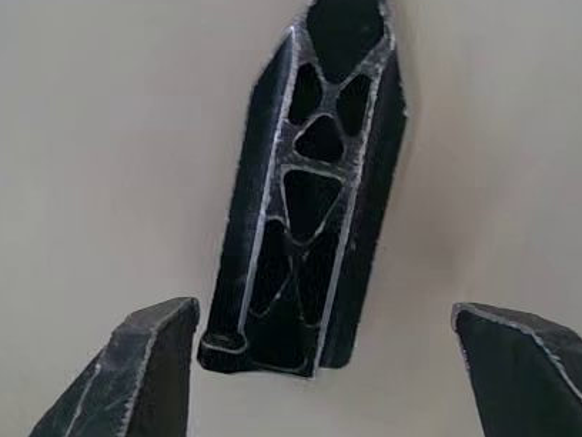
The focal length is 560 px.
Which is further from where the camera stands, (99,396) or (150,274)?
(150,274)

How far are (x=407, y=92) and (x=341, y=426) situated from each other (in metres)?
0.060

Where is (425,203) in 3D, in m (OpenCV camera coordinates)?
(0.025, -0.003, 0.103)

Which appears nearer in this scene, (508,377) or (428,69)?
(508,377)

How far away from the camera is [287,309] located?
3.68 inches

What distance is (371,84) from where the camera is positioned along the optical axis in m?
0.090

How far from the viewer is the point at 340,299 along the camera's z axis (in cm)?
9.3

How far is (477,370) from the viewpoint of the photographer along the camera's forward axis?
87 millimetres

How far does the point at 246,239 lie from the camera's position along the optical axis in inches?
3.69

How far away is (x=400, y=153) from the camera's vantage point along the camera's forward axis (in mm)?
104

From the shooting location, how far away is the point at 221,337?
9.5 centimetres

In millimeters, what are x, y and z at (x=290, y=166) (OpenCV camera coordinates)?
(0, -8, 91)

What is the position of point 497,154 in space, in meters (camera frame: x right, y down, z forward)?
(0.036, -0.011, 0.100)

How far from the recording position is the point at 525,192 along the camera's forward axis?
0.099 meters

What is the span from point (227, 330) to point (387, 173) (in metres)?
0.040

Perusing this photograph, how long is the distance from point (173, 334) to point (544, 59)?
76 millimetres

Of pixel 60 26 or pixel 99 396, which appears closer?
pixel 99 396

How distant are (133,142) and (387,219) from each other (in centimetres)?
5.0

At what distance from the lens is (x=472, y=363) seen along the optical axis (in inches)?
3.48

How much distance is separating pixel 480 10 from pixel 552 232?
40mm

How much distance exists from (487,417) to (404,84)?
0.058m
